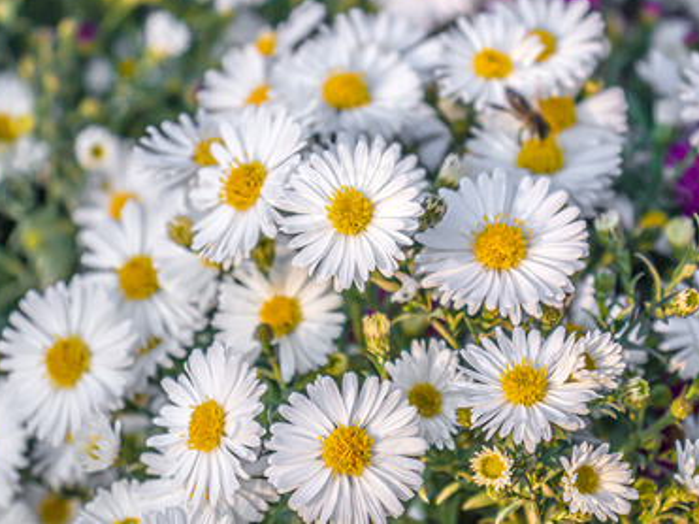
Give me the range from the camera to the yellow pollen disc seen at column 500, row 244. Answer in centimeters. 21.3
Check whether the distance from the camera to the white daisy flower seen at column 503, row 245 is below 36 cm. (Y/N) Y
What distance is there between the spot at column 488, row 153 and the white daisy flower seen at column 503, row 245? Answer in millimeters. 35
